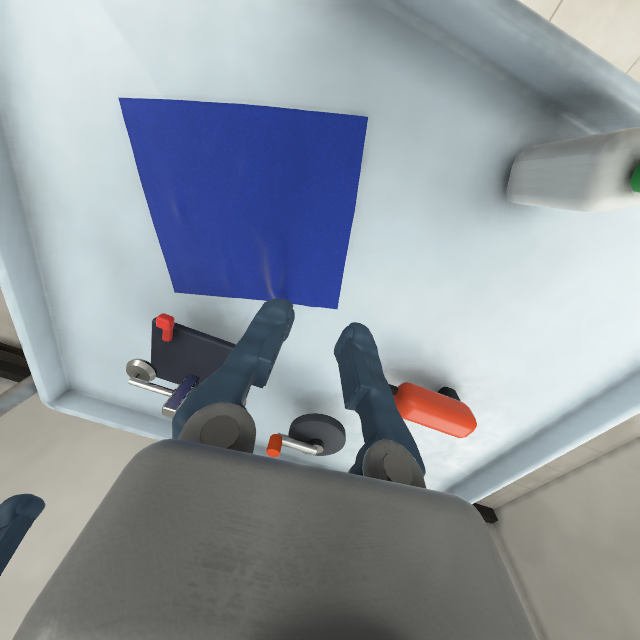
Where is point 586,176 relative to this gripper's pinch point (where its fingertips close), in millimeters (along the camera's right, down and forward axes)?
(207, -115, 56)

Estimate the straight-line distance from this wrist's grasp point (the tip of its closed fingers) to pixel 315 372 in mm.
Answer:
338

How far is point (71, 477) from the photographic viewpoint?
1.31 meters

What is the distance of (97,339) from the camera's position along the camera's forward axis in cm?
44.6

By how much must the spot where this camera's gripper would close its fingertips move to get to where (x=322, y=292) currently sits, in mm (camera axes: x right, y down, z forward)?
(6, -47, 237)

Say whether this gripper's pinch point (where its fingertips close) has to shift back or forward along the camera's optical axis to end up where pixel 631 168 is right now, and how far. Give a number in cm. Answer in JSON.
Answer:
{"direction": "forward", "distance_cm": 4.1}

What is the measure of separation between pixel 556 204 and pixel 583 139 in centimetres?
4.7

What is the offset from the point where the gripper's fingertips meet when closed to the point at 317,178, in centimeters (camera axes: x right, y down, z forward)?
(-0.1, -17.7, 16.0)

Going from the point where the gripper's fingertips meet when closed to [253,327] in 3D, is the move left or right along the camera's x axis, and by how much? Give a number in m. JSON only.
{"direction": "left", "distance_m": 0.025}

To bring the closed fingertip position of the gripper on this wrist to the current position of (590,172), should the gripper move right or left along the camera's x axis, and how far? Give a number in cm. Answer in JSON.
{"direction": "right", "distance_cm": 20.7}

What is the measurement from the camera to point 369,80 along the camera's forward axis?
0.778ft

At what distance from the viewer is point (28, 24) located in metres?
0.23

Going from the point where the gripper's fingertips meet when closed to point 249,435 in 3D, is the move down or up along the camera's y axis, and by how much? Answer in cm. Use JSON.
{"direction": "down", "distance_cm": 2.5}

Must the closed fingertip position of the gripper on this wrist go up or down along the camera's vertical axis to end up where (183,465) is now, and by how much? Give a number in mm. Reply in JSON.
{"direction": "down", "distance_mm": 19}

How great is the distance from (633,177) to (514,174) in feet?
0.35

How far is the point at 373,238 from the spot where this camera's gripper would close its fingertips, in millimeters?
236

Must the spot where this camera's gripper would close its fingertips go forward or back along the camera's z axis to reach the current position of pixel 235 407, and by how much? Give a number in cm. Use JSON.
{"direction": "back", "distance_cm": 5.8}

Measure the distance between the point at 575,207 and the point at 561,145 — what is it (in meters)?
0.06

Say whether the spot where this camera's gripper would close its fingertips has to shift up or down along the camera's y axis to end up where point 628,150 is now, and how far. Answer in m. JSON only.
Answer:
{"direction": "up", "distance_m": 0.122}

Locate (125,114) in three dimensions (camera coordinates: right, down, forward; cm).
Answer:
(-22.1, -23.4, 26.5)
